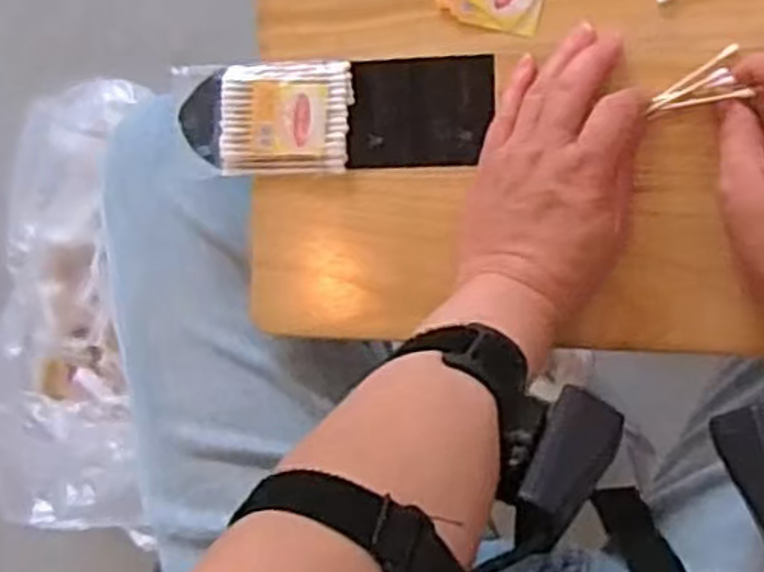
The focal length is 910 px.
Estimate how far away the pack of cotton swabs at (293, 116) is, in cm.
51.9
